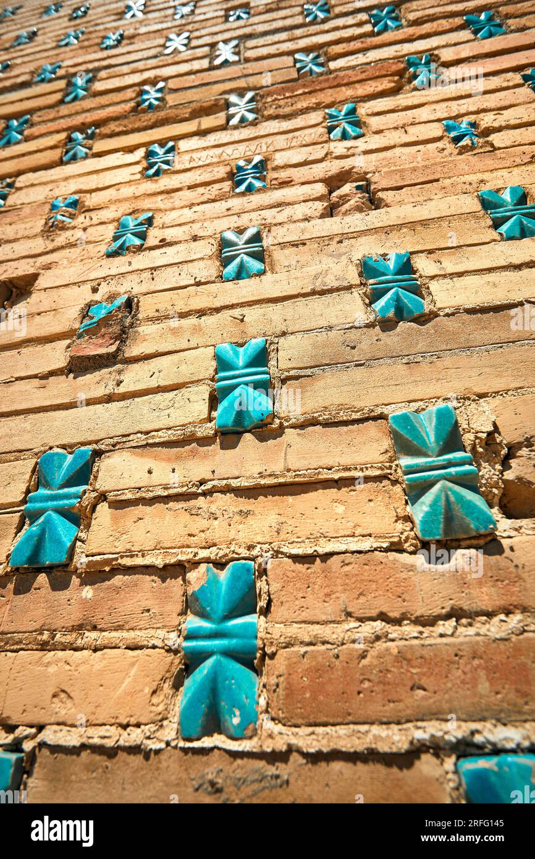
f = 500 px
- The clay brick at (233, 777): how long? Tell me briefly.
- Approximately 23.9 cm.
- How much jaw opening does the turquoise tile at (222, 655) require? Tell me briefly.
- About 4.5 cm, judging by the image.
